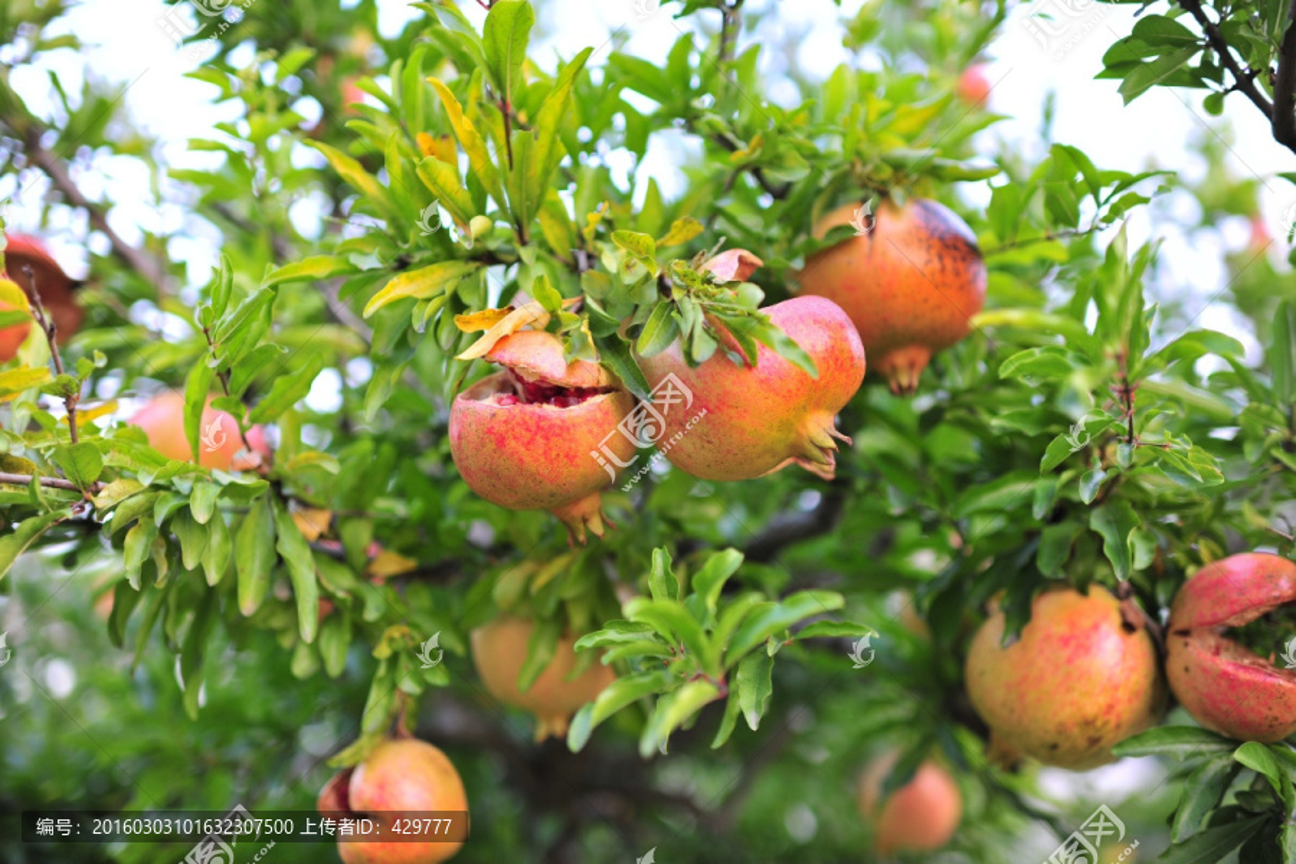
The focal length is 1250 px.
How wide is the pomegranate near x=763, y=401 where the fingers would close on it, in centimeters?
7.7cm.

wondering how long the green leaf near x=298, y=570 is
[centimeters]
5.7cm.

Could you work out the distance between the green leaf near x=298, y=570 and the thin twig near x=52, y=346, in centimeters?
12.1cm.

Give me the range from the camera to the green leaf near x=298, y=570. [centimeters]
48.3cm.

